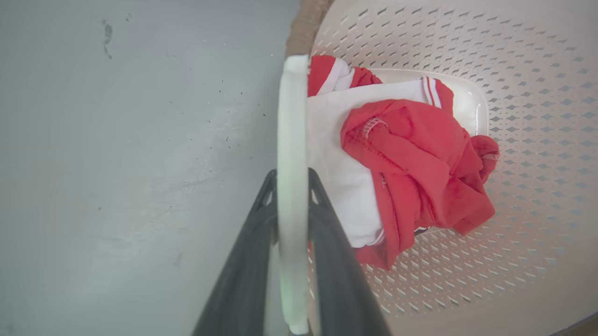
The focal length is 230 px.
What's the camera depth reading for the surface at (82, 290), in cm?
26 centimeters
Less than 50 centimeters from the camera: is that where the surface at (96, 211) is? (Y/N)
Y
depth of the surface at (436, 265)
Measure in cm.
23 centimeters
